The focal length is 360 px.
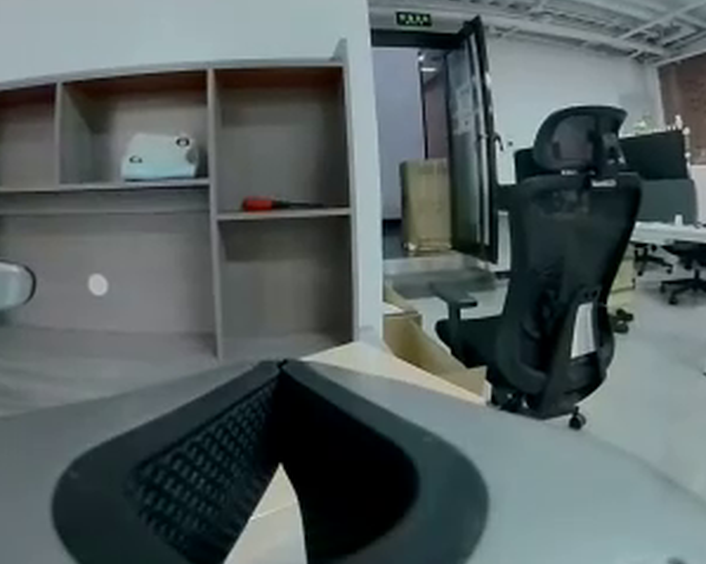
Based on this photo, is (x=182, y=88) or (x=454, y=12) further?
(x=454, y=12)

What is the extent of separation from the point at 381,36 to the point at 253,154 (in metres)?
3.251

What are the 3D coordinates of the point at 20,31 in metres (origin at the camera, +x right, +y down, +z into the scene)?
(-0.785, -0.554, 0.484)

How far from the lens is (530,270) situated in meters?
0.997

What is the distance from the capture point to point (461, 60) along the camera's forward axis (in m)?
2.951

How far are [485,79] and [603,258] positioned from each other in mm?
2354

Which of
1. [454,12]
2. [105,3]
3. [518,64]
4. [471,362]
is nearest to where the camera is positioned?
[105,3]

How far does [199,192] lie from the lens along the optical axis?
677 mm

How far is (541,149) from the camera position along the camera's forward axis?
886 mm

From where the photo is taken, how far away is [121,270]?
68.7 centimetres

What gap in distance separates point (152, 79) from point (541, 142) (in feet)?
3.149

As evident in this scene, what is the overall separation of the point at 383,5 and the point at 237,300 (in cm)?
302.9

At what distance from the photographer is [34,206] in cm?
60.3

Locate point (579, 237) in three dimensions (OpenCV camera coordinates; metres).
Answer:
(0.649, -0.099, 0.969)

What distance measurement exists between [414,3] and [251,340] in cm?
330.5

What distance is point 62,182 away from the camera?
0.508 metres

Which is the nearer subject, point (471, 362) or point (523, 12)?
point (471, 362)

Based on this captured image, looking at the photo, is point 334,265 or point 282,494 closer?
point 282,494

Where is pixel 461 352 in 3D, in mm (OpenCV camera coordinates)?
(368, 246, 1254)

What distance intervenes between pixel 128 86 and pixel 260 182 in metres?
0.339

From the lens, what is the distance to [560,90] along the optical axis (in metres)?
3.288

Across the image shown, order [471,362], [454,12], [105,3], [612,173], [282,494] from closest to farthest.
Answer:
[282,494], [105,3], [612,173], [471,362], [454,12]

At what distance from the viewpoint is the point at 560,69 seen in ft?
10.636
